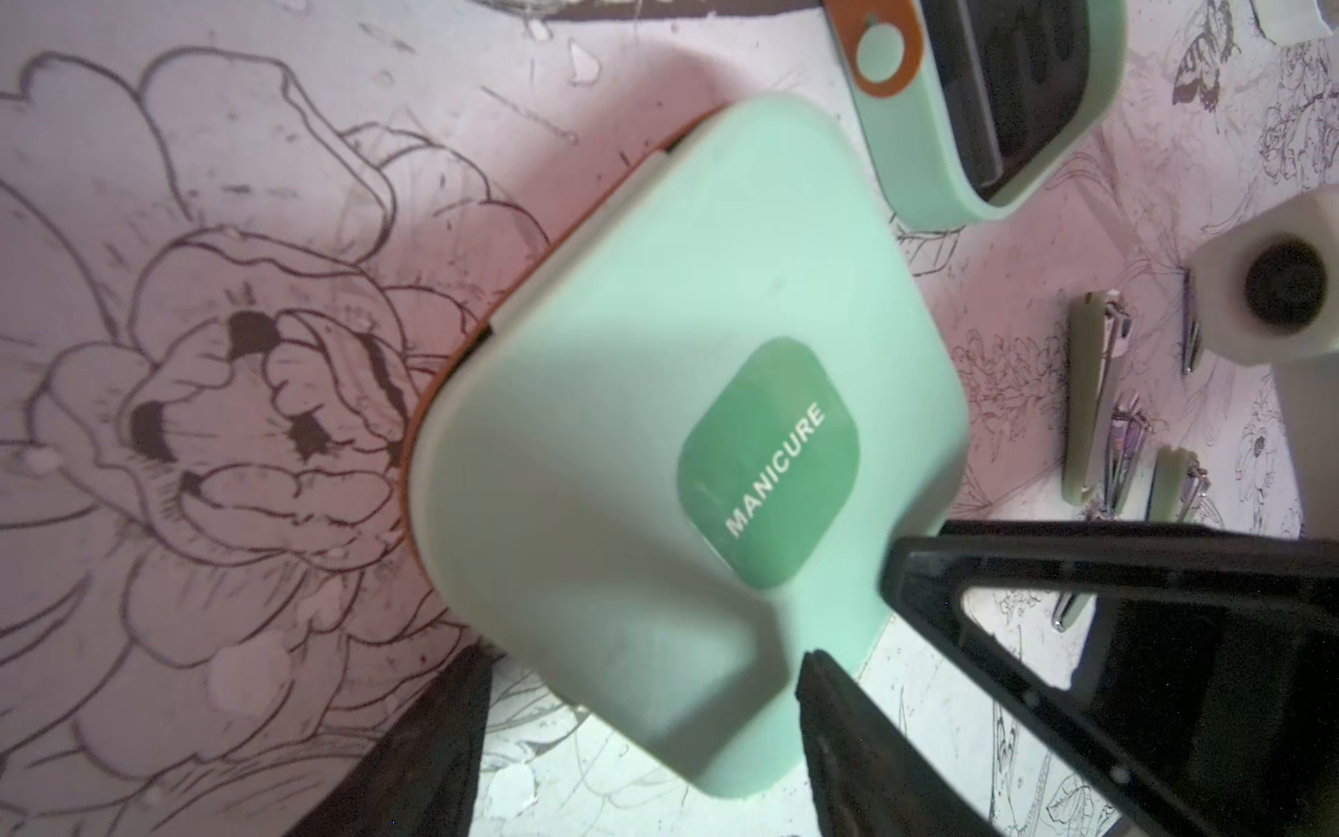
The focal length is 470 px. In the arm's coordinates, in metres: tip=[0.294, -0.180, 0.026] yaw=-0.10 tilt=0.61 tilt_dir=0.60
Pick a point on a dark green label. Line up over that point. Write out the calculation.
Dark green label: pixel (769, 460)
Going straight down, the gripper lands at: (646, 676)
Gap right in the picture ≈ 0.017 m
Gap up in the picture ≈ 0.042 m
Picture right, in the arm's axes = (cos(yaw), sin(yaw)) = (cos(-0.10), sin(-0.10)) = (0.995, -0.100)
Picture up, in the arm's axes = (-sin(yaw), cos(yaw)) = (0.100, 0.995)
Move = gap right * picture right + gap up * picture up = 0.017 * (0.995, -0.100) + 0.042 * (0.100, 0.995) = (0.021, 0.040) m
New position = tip + move = (0.294, -0.180) + (0.021, 0.040) = (0.315, -0.140) m
Length of the move = sqrt(0.021^2 + 0.040^2) = 0.045 m
Lined up already (within 0.02 m)? 0.045 >= 0.02, so no
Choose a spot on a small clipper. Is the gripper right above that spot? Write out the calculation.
Small clipper: pixel (1099, 318)
Going straight down, the gripper lands at: (646, 676)
Gap right in the picture ≈ 0.197 m
Gap up in the picture ≈ 0.074 m
Picture right, in the arm's axes = (cos(yaw), sin(yaw)) = (cos(-0.10), sin(-0.10)) = (0.995, -0.100)
Picture up, in the arm's axes = (-sin(yaw), cos(yaw)) = (0.100, 0.995)
Move = gap right * picture right + gap up * picture up = 0.197 * (0.995, -0.100) + 0.074 * (0.100, 0.995) = (0.203, 0.054) m
New position = tip + move = (0.294, -0.180) + (0.203, 0.054) = (0.497, -0.126) m
Length of the move = sqrt(0.203^2 + 0.054^2) = 0.210 m
Lined up (within 0.02 m)? 0.210 >= 0.02, so no
